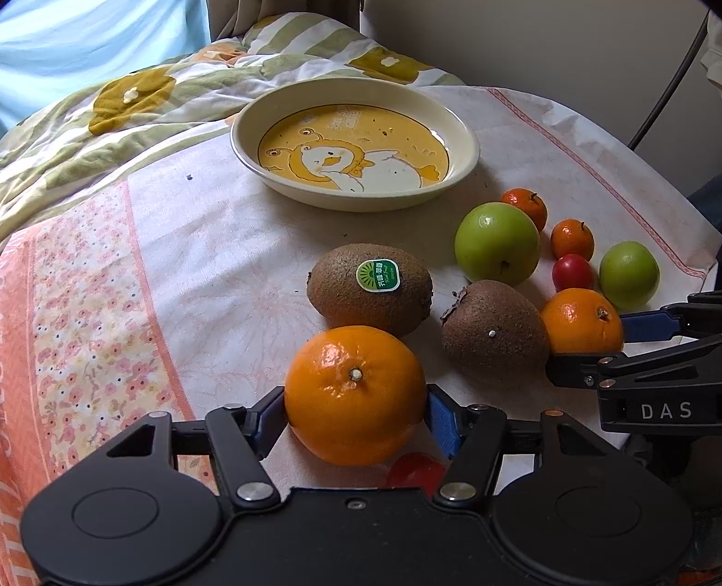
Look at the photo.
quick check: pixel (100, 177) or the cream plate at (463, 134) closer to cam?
It looks like the cream plate at (463, 134) is nearer.

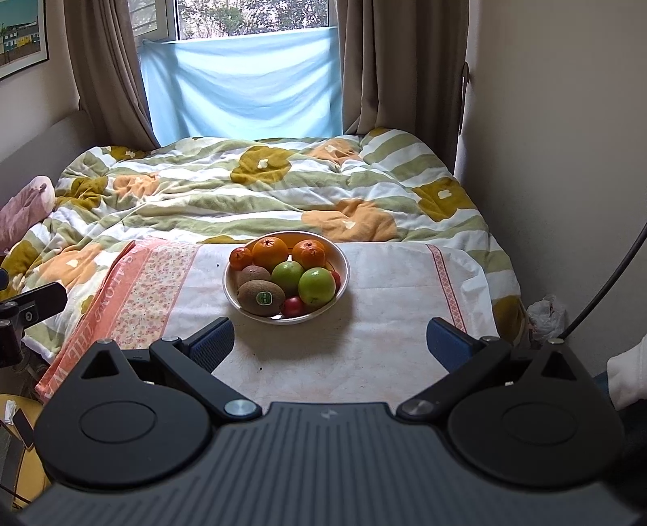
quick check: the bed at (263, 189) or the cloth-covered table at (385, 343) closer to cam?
It looks like the cloth-covered table is nearer.

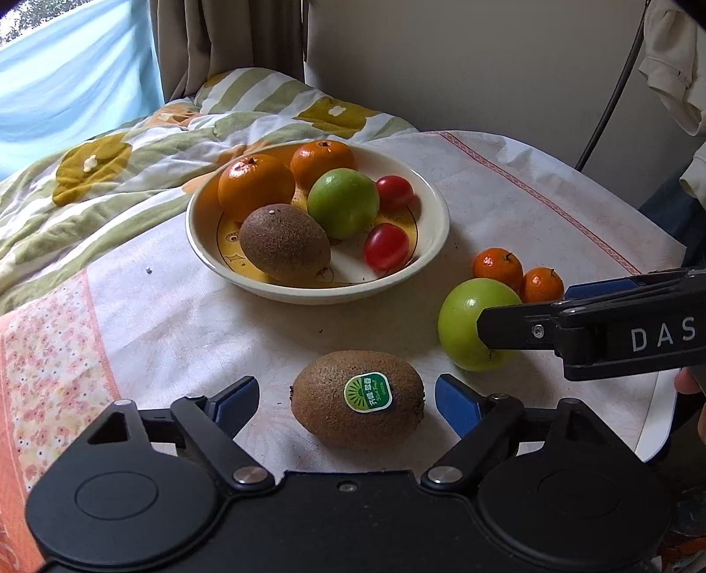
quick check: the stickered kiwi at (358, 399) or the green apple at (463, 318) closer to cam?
It looks like the stickered kiwi is nearer.

